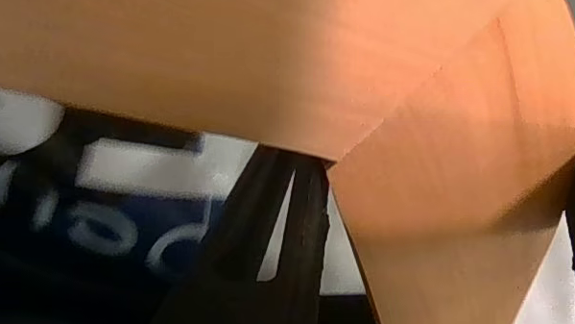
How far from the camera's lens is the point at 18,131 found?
0.547ft

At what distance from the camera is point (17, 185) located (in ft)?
0.598

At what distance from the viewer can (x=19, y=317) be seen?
0.652ft

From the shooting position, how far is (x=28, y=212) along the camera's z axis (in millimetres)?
188
